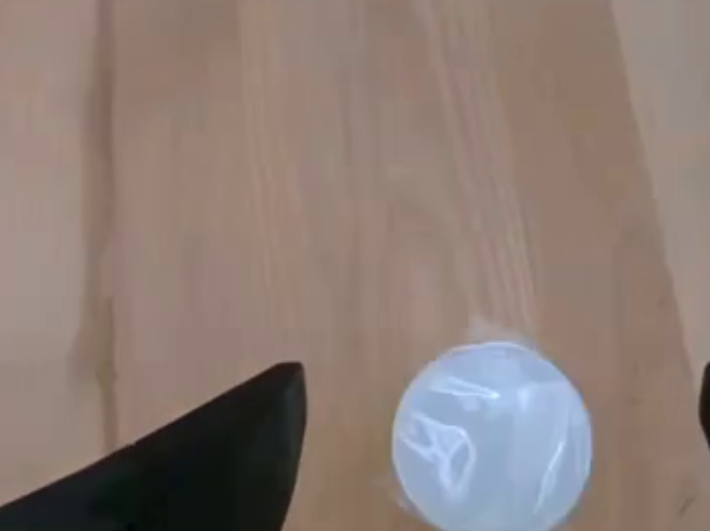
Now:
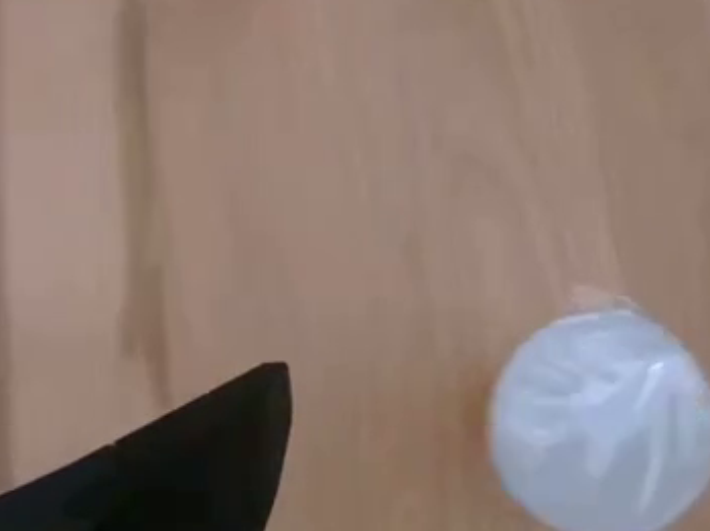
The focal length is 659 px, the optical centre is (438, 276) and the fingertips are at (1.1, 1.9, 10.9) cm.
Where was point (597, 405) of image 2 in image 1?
[490, 423]
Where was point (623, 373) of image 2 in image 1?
[511, 396]
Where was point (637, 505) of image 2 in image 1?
[532, 509]
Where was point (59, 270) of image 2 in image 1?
[20, 299]
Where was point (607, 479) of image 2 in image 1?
[502, 488]
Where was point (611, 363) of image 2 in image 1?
[501, 387]
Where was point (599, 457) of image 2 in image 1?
[494, 468]
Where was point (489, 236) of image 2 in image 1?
[417, 276]
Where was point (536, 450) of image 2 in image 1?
[435, 463]
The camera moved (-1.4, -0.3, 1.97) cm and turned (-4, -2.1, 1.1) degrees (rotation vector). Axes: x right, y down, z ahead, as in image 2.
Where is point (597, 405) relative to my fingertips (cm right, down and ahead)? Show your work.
Same point in image 1: (490, 423)
Lens distortion: small
Corrected for the turn = (490, 423) rotated by (4, 2.1, -1.1) degrees = (516, 375)
Shift in x = 516 - 597 = -81 px
Pixels from centre = 516 - 438 = 78 px
Depth = (focal length × move right - pixels from centre × move ahead) / shift = (659 × (-1.4) - 78 × 1.97) / (-81) = (-922.6 - 153.66) / (-81) = -1076.26 / (-81) = 13.3 cm
Right of the camera = (x - centre x) × depth / focal length = (597 - 438) × 13.3 / 659 = 3.2 cm
Down from the camera = (y - centre y) × depth / focal length = (405 - 276) × 13.3 / 659 = 2.6 cm
From the fingertips = (right, down, depth) - fingertips = (3.2, 2.6, 13.3) - (1.1, 1.9, 10.9) = (2.1, 0.7, 2.4) cm
Would closing now pinch that exact spot? no
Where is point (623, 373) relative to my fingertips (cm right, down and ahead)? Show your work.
Same point in image 1: (511, 396)
Lens distortion: small
Corrected for the turn = (511, 396) rotated by (4, 2.1, -1.1) degrees = (537, 348)
Shift in x = 537 - 623 = -86 px
Pixels from centre = 537 - 438 = 99 px
Depth = (focal length × move right - pixels from centre × move ahead) / shift = (659 × (-1.4) - 99 × 1.97) / (-86) = (-922.6 - 195.03) / (-86) = -1117.63 / (-86) = 13.0 cm
Right of the camera = (x - centre x) × depth / focal length = (623 - 438) × 13.0 / 659 = 3.6 cm
Down from the camera = (y - centre y) × depth / focal length = (373 - 276) × 13.0 / 659 = 1.9 cm
From the fingertips = (right, down, depth) - fingertips = (3.6, 1.9, 13.0) - (1.1, 1.9, 10.9) = (2.5, 0.0, 2.1) cm
Would closing now pinch that exact spot? no
